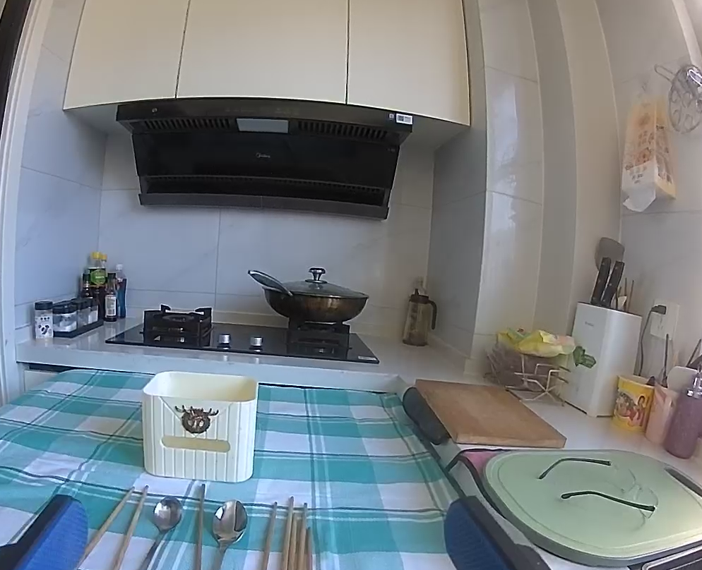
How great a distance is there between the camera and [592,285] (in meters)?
1.020

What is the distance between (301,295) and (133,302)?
74.2 centimetres

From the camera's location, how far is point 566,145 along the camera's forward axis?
104.2 centimetres

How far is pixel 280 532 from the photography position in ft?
1.443

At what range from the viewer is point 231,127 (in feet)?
4.205

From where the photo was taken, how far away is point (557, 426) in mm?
781

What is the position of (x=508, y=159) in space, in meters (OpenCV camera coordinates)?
(0.456, -0.367, 1.149)

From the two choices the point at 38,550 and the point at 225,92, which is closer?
the point at 38,550

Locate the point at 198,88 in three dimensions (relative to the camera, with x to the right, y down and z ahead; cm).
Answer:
(-41.0, -59.8, 113.2)

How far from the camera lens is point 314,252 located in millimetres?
1580

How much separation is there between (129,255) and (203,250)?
286 millimetres

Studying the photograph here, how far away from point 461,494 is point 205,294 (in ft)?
4.020

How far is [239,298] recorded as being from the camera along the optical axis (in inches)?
60.95

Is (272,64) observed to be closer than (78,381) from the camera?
No

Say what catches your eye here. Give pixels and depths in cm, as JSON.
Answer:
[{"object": "wok", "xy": [313, 305], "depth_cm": 119.4}, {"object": "wooden board", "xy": [486, 420], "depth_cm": 70.2}, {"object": "teal checked tablecloth", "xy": [341, 445], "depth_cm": 72.0}, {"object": "cream utensil holder", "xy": [199, 435], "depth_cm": 52.6}, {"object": "green cutting board", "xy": [602, 504], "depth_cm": 42.4}]

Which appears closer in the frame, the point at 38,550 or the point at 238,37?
the point at 38,550

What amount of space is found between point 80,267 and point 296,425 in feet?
3.411

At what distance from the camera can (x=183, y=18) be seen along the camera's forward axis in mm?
1112
